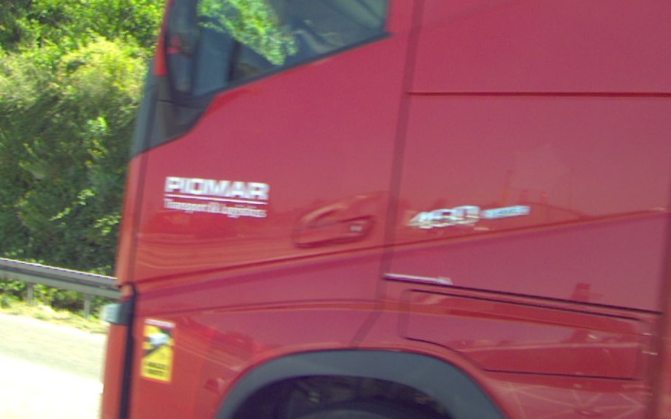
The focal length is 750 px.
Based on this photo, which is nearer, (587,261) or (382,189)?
(587,261)

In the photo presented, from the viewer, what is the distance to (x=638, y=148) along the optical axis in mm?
2330

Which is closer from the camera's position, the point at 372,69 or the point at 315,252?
the point at 372,69

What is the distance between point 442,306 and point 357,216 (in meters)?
0.41

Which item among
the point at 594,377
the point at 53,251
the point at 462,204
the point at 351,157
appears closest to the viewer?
the point at 594,377

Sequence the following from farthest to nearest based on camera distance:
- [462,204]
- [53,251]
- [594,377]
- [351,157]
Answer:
[53,251], [351,157], [462,204], [594,377]

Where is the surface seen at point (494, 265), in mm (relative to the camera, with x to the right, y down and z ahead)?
(490, 173, 2450)

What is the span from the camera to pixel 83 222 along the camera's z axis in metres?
15.4

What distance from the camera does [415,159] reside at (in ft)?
8.53

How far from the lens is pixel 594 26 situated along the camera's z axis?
2303 millimetres

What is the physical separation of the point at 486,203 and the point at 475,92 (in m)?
0.35

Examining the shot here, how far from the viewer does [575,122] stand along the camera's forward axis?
2.39 metres

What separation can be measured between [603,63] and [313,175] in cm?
99

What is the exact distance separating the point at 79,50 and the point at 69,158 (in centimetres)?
320

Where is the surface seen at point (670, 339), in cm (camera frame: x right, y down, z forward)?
(92, 35, 222)

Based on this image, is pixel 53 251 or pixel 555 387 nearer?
pixel 555 387

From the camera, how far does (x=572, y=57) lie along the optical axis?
242 centimetres

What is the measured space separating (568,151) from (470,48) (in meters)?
0.44

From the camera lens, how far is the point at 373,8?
2406mm

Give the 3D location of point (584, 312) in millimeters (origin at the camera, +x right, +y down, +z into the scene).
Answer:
(722, 295, 2325)

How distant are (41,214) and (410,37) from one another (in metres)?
15.0

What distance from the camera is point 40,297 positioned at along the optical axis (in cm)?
1411

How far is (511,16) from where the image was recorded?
8.35ft
